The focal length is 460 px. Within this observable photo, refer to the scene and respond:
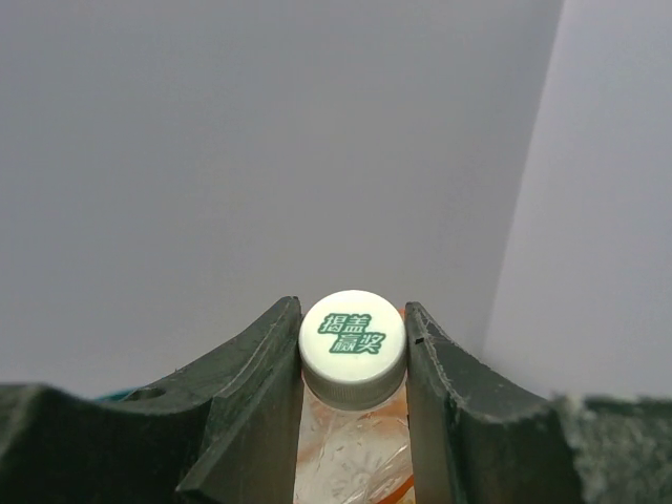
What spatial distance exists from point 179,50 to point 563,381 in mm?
924

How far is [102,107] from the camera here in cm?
58.1

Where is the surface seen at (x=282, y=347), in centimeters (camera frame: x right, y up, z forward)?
(-1.2, -2.2, 10.6)

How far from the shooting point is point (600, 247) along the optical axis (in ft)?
2.725

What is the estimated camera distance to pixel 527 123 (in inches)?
36.10

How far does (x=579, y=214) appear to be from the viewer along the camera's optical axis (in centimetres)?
86.4

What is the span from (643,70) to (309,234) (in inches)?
25.11

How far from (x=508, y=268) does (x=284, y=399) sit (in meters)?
1.016

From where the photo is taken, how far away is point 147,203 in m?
0.646

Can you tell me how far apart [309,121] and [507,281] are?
61.8cm

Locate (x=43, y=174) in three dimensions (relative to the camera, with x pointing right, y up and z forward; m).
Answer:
(-0.357, 0.094, 0.580)

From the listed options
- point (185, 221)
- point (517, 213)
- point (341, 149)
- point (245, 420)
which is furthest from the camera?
point (517, 213)

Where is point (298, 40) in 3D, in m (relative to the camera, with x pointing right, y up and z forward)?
(-0.052, 0.302, 0.654)

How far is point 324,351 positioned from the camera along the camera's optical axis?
0.376 feet

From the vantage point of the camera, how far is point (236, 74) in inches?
24.96

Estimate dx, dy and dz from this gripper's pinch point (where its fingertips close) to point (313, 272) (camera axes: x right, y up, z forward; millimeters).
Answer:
(-44, -18, 663)

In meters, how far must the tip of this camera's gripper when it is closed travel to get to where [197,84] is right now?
0.560

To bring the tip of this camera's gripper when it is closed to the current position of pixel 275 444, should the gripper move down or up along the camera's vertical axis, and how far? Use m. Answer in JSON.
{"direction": "down", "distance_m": 0.022}

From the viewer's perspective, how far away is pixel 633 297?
30.74 inches

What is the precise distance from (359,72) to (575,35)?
1.522 ft

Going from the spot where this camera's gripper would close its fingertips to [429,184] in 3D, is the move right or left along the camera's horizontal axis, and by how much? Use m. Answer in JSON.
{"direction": "right", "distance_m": 0.174}

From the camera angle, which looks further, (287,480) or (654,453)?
(287,480)

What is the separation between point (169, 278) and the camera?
2.296 feet

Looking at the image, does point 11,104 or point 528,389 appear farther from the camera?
point 528,389

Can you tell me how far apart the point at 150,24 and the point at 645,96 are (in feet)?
2.540

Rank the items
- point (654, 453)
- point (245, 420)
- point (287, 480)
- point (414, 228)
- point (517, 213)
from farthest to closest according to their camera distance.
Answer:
point (517, 213), point (414, 228), point (287, 480), point (245, 420), point (654, 453)

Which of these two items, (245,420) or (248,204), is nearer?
(245,420)
